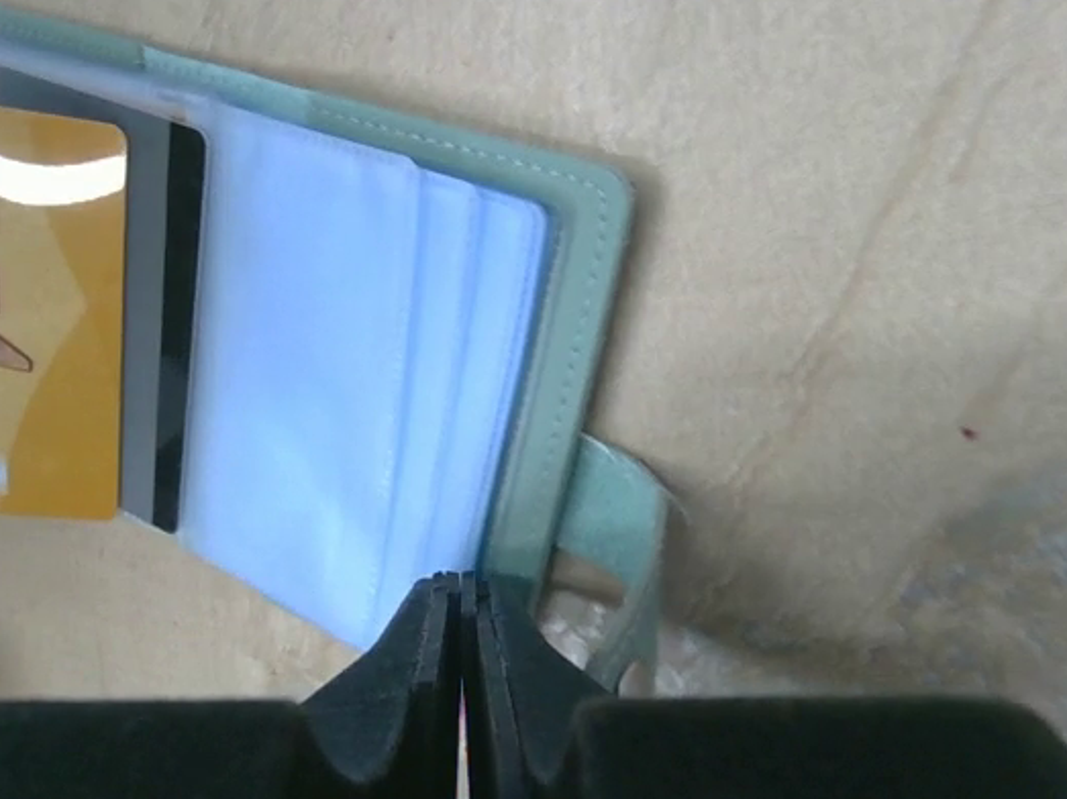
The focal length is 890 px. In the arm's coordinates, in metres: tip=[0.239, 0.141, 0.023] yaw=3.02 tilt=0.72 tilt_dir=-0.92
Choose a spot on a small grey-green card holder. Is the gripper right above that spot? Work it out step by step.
Small grey-green card holder: at (576, 500)
Where the gripper would land: (515, 578)
Gap right in the image ~ 0.013 m
Gap up in the image ~ 0.018 m
Image right, in the arm's axes = (cos(yaw), sin(yaw)) = (cos(3.02), sin(3.02)) = (-0.993, 0.121)
Image up, in the arm's axes = (-sin(yaw), cos(yaw)) = (-0.121, -0.993)
Move = gap right * image right + gap up * image up = 0.013 * (-0.993, 0.121) + 0.018 * (-0.121, -0.993) = (-0.015, -0.016) m
Goal = tip + move = (0.239, 0.141) + (-0.015, -0.016) = (0.224, 0.125) m
Distance to move = sqrt((-0.015)**2 + (-0.016)**2) = 0.022 m
Lined up (within 0.02 m)? 0.022 >= 0.02, so no
